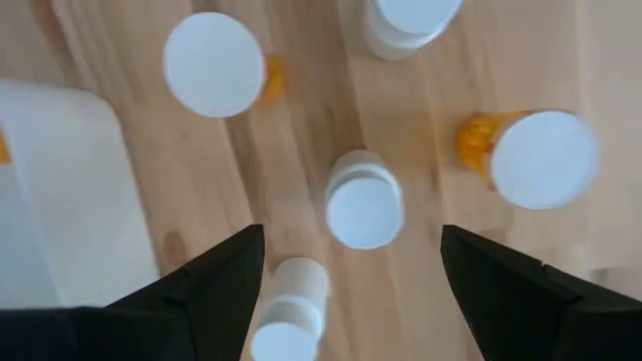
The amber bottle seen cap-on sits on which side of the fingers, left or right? left
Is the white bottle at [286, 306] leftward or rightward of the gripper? left
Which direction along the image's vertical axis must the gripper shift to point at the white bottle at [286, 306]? down
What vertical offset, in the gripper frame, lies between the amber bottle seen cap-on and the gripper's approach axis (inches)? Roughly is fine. 2 up
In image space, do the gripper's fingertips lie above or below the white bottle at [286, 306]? above
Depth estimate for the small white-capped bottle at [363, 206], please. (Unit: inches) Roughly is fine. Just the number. 6
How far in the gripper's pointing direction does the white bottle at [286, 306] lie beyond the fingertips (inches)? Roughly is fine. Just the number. 2
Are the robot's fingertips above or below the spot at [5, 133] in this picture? below
